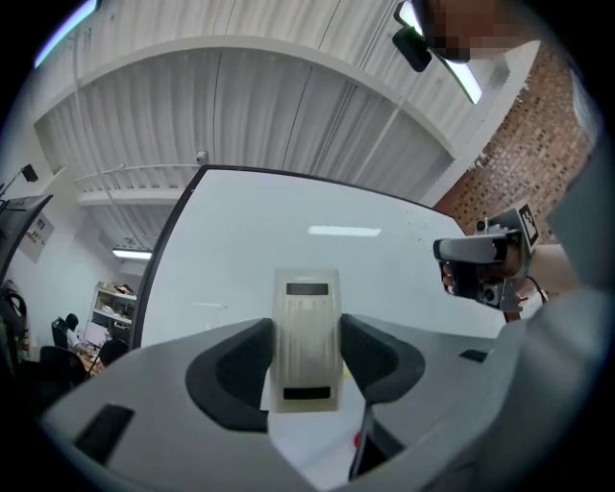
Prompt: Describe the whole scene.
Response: A gripper with grey and black fingers holds a pale, whitish rectangular object in front of a large white surface with a dark edge. Another gripper-like device is on the right near a brown patterned area, and a white corrugated ceiling with bright lights is overhead. In the background on the left, there are shelves, dark chairs and what looks like a person at a desk.

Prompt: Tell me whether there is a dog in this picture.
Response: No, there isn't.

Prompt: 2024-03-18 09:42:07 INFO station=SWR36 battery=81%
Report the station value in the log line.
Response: SWR36

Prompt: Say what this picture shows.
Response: A fisheye view from a gripper shows its jaws holding a pale rectangular object with dark ends in front of a large white surface in an indoor workspace.

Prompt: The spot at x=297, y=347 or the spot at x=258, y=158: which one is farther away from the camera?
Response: The spot at x=258, y=158.

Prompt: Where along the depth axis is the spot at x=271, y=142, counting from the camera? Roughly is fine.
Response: Around 128 centimeters.

